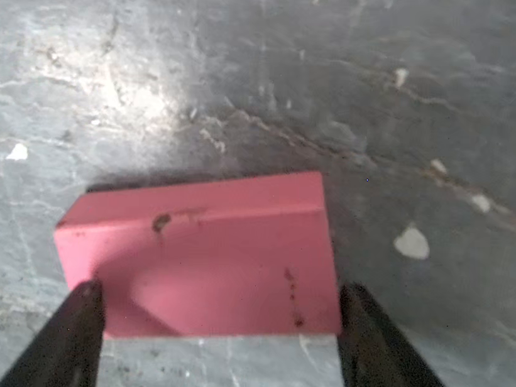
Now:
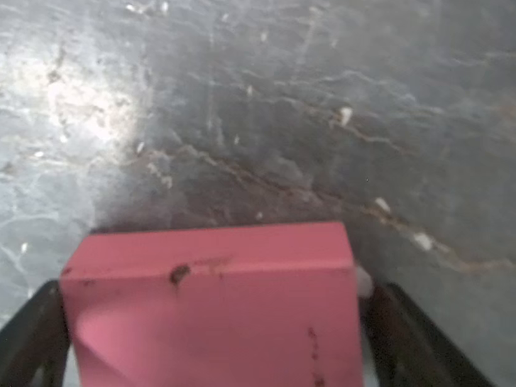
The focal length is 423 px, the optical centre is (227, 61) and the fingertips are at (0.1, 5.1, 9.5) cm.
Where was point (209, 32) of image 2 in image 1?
out of view
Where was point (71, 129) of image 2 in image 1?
[126, 97]
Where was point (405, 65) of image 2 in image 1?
[464, 23]
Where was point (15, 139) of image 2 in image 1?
[72, 108]
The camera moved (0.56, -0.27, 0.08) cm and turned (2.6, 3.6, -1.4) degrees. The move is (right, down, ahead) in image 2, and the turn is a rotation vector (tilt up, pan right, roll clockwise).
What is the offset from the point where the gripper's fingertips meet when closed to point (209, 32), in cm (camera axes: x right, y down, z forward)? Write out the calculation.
Same point in image 1: out of view, so can't triangulate
Depth ≈ 9.0 cm
Right of the camera = (x − centre x) × depth / focal length = (209 − 227) × 9.0 / 423 = -0.4 cm
Down from the camera = (y − centre y) × depth / focal length = (32 − 61) × 9.0 / 423 = -0.6 cm
Offset = (right, down, depth) − fingertips = (-0.4, -0.6, 9.0) − (0.1, 5.1, 9.5) = (-0.5, -5.7, -0.5) cm
Between the fingers? no
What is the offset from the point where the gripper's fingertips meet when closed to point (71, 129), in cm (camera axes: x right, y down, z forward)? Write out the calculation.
Same point in image 1: (126, 97)
Lens distortion: small
Without the rotation = (126, 97) rotated by (-2.6, -3.6, 1.4) degrees = (96, 114)
Shift in x = 96 − 71 = 25 px
Pixels from centre = 96 − 227 = -131 px
Depth = (focal length × move right − pixels from centre × move ahead) / shift = (423 × 0.56 − (-131) × 0.08) / 25 = (236.88 − (-10.48)) / 25 = 247.36 / 25 = 9.9 cm
Right of the camera = (x − centre x) × depth / focal length = (71 − 227) × 9.9 / 423 = -3.7 cm
Down from the camera = (y − centre y) × depth / focal length = (129 − 61) × 9.9 / 423 = 1.6 cm
Offset = (right, down, depth) − fingertips = (-3.7, 1.6, 9.9) − (0.1, 5.1, 9.5) = (-3.8, -3.5, 0.4) cm
Between the fingers? no
